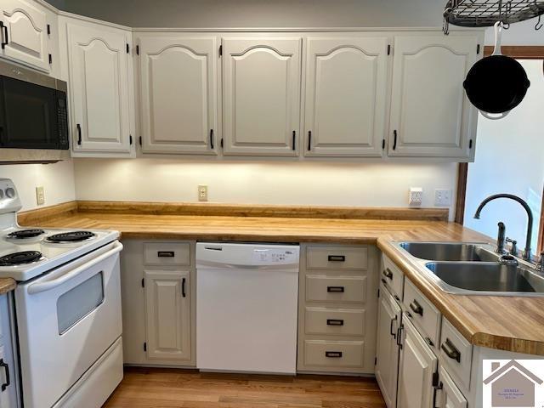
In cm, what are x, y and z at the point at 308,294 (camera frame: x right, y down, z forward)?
(21, 53, 207)

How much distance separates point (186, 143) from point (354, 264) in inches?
51.2

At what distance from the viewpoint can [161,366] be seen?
220 centimetres

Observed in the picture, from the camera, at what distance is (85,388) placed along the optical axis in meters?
1.66

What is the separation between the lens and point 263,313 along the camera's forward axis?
2.06 metres

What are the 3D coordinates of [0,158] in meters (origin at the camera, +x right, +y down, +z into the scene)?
(-1.20, -0.20, 1.55)

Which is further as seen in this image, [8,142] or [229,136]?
[229,136]

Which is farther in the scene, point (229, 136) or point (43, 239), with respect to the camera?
point (229, 136)

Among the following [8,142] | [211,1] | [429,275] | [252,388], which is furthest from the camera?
[211,1]

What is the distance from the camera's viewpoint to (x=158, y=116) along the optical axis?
227 centimetres

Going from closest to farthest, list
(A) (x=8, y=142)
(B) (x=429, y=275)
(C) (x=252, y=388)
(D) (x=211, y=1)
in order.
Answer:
(B) (x=429, y=275)
(A) (x=8, y=142)
(C) (x=252, y=388)
(D) (x=211, y=1)

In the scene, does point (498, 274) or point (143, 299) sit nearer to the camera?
point (498, 274)

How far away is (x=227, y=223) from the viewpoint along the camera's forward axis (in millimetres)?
2344

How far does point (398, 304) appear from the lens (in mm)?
1661

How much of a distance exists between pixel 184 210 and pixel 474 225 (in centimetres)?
240

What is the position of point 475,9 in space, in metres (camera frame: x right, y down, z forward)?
(0.68, -0.65, 1.17)

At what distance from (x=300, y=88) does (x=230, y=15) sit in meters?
0.79

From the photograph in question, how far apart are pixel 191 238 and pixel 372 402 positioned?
1371 millimetres

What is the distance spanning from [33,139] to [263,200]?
1.43 m

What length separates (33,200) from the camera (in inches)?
87.4

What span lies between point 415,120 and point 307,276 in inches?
46.7

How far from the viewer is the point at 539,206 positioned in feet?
9.75

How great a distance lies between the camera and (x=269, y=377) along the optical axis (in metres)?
2.15
